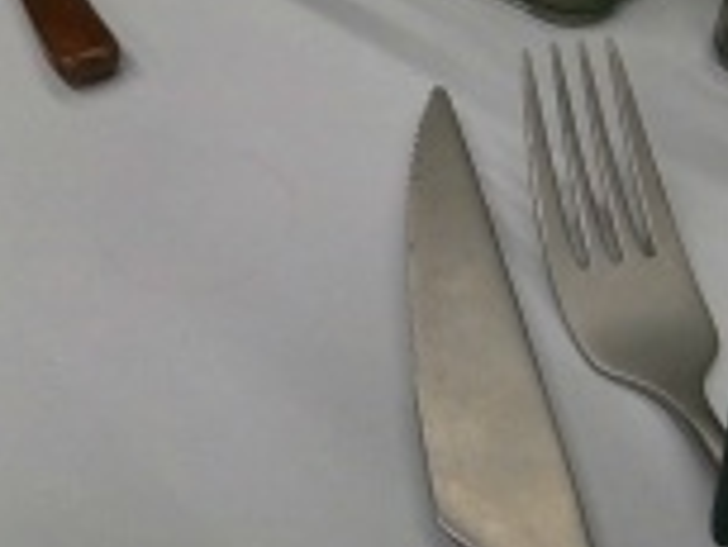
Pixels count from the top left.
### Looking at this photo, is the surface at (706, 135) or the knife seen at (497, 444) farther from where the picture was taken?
The surface at (706, 135), by depth.

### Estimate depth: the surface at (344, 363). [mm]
Somewhere near 177 mm.

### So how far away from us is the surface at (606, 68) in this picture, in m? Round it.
About 0.24 m.

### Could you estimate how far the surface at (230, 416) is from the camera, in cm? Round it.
Estimated at 17 cm.

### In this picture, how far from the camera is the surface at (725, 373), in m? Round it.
The surface at (725, 373) sits about 0.19 m away.

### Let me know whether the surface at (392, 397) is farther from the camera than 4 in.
yep

